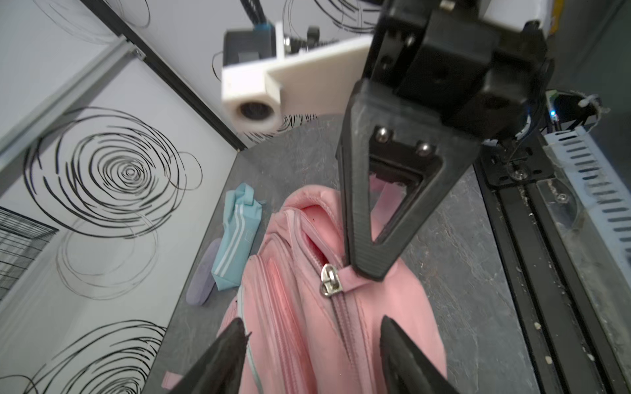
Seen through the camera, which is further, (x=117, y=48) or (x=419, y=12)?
(x=117, y=48)

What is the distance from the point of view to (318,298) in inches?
4.45

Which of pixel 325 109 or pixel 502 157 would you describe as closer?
pixel 325 109

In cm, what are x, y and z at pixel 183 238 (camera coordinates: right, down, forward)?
(-40.8, 12.0, 67.8)

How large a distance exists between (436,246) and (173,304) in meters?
0.687

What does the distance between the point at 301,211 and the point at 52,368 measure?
66.1 centimetres

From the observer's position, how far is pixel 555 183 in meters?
0.294

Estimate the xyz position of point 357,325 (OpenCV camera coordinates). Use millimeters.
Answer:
(20, 56, 103)

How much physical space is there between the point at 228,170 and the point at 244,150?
0.098 meters

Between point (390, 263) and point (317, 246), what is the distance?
4.6 centimetres

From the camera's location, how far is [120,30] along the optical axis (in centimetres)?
61.0

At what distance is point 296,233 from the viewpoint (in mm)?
141

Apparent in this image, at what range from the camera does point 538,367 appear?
226 millimetres

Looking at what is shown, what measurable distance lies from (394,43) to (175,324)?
701 mm

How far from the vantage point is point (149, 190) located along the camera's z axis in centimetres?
62.8

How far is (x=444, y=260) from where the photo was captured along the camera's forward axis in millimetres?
318

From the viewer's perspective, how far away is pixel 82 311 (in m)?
0.477

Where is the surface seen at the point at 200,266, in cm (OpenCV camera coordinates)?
(-29.3, 16.5, 55.7)

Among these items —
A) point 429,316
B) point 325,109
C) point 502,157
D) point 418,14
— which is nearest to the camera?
point 418,14

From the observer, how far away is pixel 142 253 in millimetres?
586

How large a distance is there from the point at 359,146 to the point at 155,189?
0.719m

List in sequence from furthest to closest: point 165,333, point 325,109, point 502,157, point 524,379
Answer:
point 165,333
point 502,157
point 524,379
point 325,109

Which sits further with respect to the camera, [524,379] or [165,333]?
[165,333]
